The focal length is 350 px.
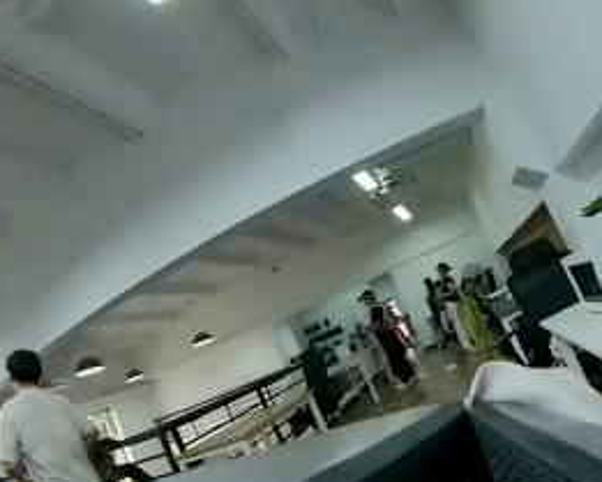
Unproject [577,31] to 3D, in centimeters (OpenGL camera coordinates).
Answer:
(89.2, 78.0, -83.8)

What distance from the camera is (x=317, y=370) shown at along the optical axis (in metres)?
4.324

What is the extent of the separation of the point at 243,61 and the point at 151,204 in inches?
53.83

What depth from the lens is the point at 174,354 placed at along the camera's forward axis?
556.4 centimetres

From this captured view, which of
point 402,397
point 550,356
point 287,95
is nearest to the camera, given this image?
point 550,356

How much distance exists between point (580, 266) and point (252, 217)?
7.051ft

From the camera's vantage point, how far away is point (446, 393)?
11.507ft

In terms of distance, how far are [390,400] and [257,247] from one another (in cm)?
279.3

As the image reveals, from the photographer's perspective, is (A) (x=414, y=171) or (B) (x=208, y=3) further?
(A) (x=414, y=171)

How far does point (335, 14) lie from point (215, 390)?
5029mm

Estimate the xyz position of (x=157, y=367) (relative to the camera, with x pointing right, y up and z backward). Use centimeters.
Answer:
(-232.7, -192.5, -568.0)

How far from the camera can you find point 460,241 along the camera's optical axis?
448.0 centimetres

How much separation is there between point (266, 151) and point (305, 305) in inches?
114.88

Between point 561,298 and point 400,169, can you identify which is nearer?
point 561,298

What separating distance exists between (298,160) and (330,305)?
3.032 m

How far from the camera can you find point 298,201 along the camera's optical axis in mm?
2633

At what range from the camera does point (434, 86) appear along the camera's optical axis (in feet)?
6.946

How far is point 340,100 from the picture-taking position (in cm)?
241.8

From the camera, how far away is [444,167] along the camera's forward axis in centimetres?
459.0

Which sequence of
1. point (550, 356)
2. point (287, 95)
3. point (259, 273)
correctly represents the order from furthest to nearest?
point (259, 273)
point (287, 95)
point (550, 356)

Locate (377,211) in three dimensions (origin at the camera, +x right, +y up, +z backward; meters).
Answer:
(1.041, 0.426, -4.881)

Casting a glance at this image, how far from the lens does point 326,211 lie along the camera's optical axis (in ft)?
16.815

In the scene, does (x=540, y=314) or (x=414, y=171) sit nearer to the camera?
(x=540, y=314)
